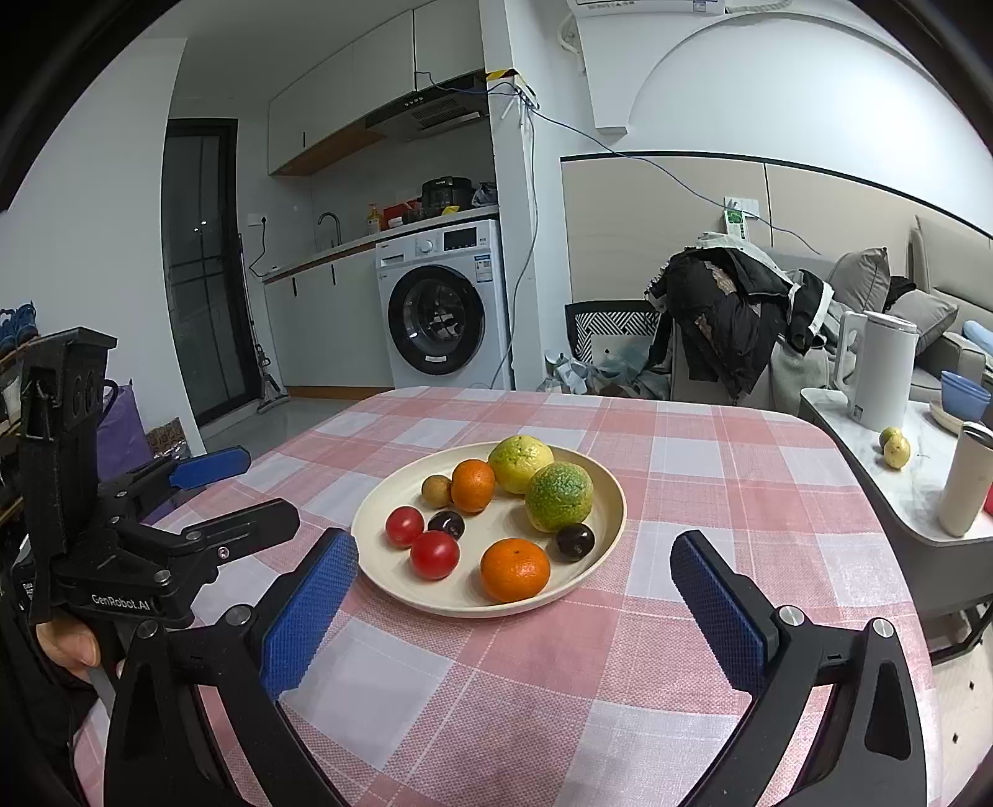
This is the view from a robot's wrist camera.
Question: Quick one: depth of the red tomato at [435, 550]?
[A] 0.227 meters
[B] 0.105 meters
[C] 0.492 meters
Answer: A

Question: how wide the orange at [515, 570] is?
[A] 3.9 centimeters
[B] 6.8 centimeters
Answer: A

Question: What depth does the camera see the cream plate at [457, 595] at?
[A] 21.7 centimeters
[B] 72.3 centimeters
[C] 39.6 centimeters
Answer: A

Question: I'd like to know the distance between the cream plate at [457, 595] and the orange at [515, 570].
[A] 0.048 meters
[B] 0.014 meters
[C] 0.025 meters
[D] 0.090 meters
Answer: A

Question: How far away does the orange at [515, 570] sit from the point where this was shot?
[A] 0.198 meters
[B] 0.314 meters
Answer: A

